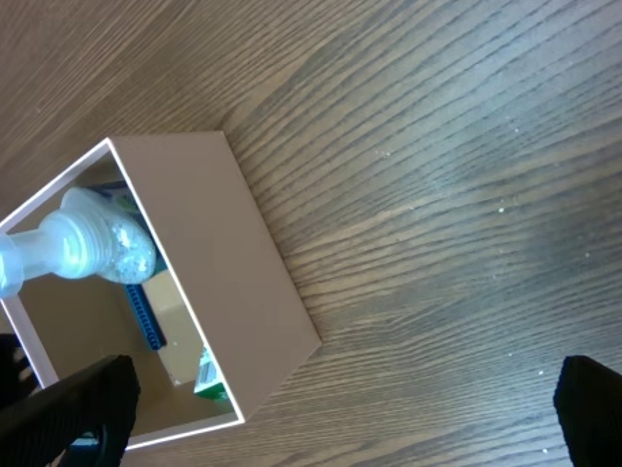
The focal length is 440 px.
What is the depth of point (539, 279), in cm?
27.2
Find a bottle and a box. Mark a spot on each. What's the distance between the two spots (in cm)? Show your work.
Bottle: at (89, 241), depth ~ 25.5 cm
Box: at (70, 315), depth ~ 37.7 cm
Offset across the image ~ 11.1 cm
Depth offset = 37.7 - 25.5 = 12.2 cm
Straight-line distance = sqrt(offset across the image**2 + depth offset**2) = sqrt(11.1**2 + 12.2**2) = 16.5 cm
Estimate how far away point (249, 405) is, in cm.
26.3
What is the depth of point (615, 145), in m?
0.24
